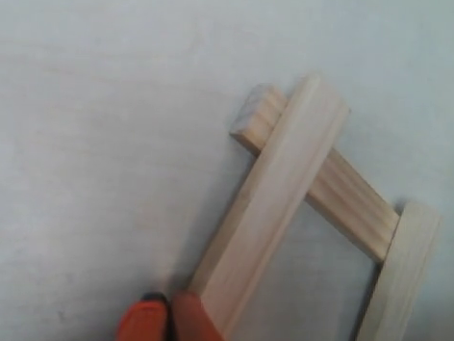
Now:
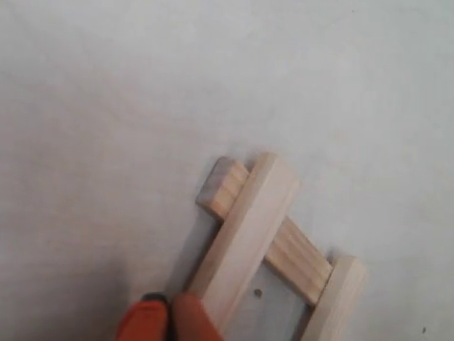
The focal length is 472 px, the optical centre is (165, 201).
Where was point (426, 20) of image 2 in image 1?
out of view
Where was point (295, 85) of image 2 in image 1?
[238, 7]
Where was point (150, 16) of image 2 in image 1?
out of view
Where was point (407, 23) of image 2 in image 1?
out of view
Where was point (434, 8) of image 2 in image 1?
out of view
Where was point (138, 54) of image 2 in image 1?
out of view
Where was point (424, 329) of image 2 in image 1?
out of view
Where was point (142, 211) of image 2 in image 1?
out of view
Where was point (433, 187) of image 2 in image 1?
out of view
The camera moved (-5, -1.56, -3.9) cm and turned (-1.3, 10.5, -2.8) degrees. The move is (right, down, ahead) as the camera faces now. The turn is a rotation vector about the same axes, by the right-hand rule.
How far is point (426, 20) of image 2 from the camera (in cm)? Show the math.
In image 1: out of view, so can't triangulate
Estimated depth ≈ 25.2 cm
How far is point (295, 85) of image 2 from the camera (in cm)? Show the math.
In image 1: (238, 7)
Lens distortion: small
Corrected for the turn = (238, 7) rotated by (1.3, -10.5, 2.8) degrees = (161, -1)
Parallax in x = 161 − 295 = -134 px
Pixels from centre = 161 − 165 = -4 px
Depth = (focal length × move right − pixels from centre × move ahead) / parallax = (472 × (-5) − (-4) × (-3.9)) / (-134) = (-2360 − 15.6) / (-134) = -2375.6 / (-134) = 17.7 cm
